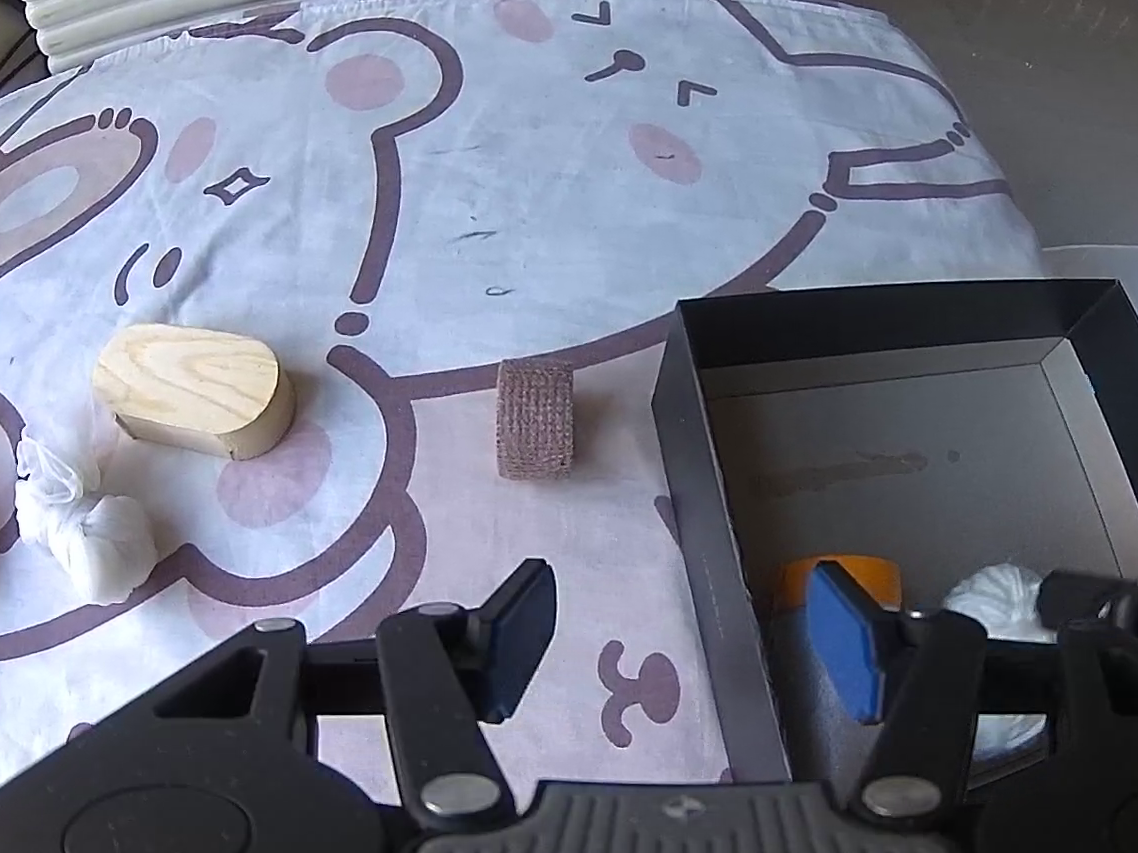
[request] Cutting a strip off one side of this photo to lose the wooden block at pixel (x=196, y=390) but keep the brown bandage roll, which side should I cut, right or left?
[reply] Left.
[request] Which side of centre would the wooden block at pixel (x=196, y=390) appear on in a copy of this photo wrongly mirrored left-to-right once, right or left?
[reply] Right.
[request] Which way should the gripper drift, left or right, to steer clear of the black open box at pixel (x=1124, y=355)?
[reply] Left.
